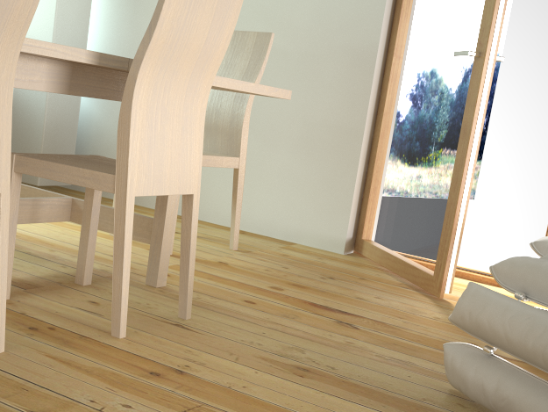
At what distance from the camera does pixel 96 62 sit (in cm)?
213

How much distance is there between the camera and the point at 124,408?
64.8 inches

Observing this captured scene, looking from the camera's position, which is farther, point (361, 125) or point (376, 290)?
point (361, 125)

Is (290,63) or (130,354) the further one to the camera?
(290,63)

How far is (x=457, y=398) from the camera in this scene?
205 centimetres

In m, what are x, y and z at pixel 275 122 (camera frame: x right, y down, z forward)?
(0.01, -0.44, 4.17)

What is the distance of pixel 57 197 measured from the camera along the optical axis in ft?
9.54

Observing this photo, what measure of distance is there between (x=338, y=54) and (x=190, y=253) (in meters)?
1.95

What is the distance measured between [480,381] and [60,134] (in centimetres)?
326

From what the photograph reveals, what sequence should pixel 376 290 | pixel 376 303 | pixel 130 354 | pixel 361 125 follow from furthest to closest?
pixel 361 125 > pixel 376 290 > pixel 376 303 > pixel 130 354

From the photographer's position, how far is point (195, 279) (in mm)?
2936

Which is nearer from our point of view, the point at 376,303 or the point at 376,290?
the point at 376,303

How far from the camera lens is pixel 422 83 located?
3613 millimetres

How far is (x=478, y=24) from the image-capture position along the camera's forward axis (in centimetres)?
320

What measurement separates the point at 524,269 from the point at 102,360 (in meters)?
1.10

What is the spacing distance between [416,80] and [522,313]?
200cm

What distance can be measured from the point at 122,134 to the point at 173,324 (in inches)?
23.8

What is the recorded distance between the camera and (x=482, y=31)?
10.3ft

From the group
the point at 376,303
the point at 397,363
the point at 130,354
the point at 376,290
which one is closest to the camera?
the point at 130,354

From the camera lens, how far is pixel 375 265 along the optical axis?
3.83m

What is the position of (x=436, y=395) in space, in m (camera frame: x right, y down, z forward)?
(0.43, 0.50, 2.04)

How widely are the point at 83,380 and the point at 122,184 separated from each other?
0.55 metres

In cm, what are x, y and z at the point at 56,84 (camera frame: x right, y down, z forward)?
(-61, -34, 217)
